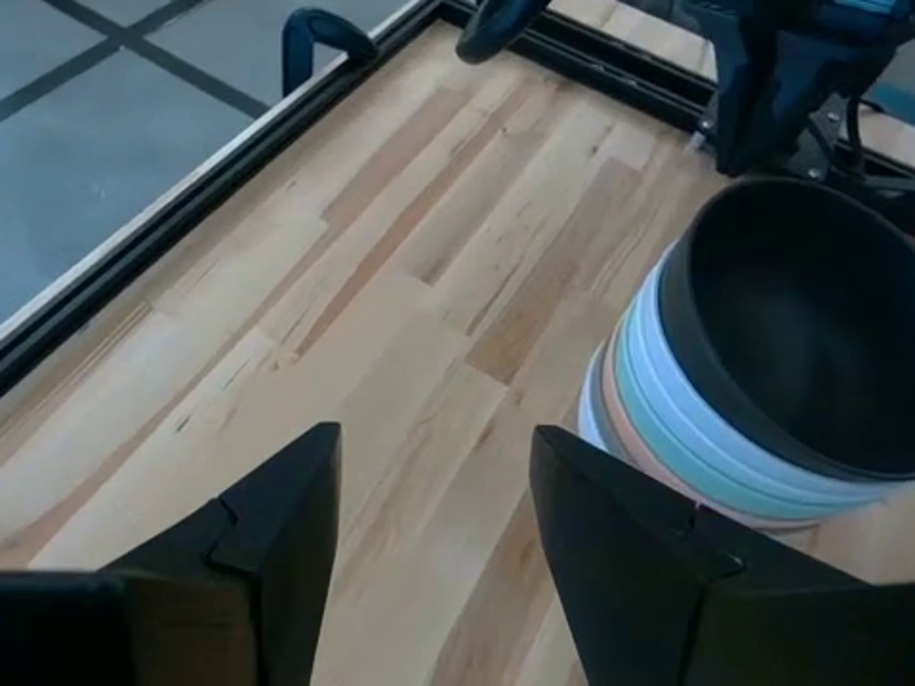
Right or left: which way to slide the gripper toward the black bowl at [814, 326]?
right

After going 15 centimetres forward, am I still short of the black bowl at [814, 326]? Reply YES or NO.
YES

